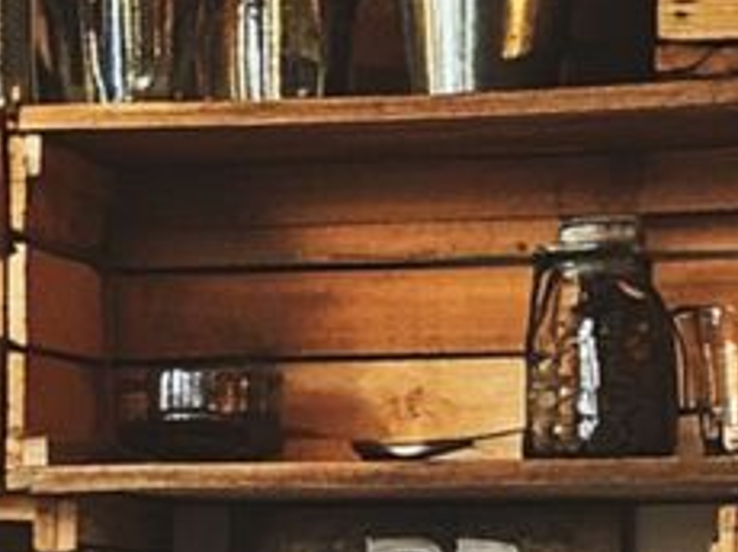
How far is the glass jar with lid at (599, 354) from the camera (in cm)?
277.5
